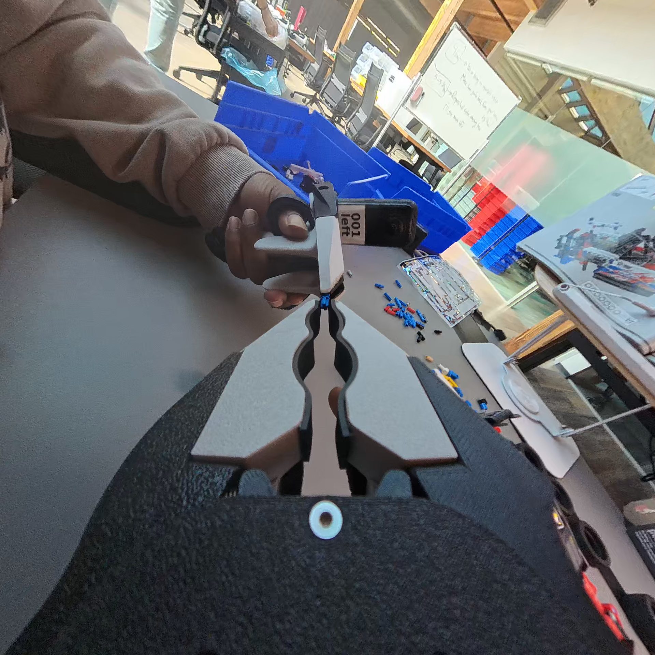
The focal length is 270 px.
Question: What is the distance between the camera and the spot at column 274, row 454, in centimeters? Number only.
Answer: 6.7

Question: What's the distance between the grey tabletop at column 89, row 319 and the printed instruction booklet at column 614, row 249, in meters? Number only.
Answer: 0.613

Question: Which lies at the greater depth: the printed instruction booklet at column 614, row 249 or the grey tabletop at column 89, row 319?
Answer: printed instruction booklet

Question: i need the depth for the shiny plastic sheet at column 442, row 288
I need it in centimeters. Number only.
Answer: 57.0

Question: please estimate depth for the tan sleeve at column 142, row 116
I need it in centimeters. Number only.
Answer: 24.4

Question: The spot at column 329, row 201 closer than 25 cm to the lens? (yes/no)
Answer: Yes

